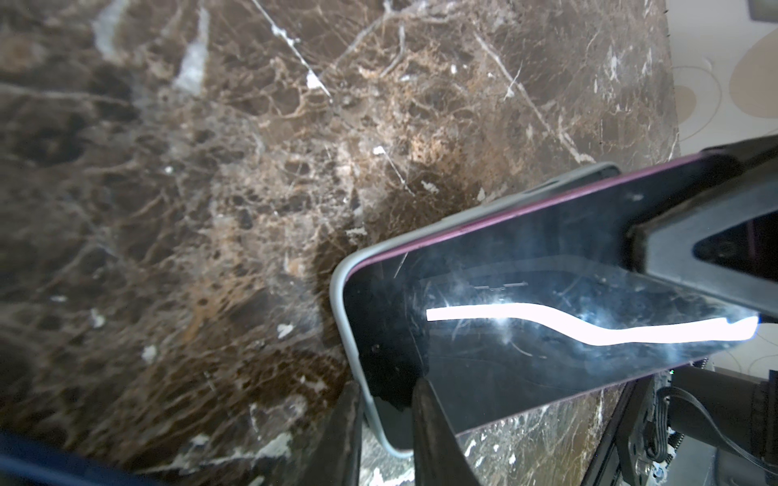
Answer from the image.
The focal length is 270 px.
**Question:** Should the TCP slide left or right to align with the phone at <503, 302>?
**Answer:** Right.

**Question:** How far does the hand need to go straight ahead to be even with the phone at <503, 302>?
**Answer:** 14 mm.

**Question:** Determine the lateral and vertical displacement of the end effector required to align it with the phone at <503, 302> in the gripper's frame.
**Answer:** 42 mm right, 27 mm up.

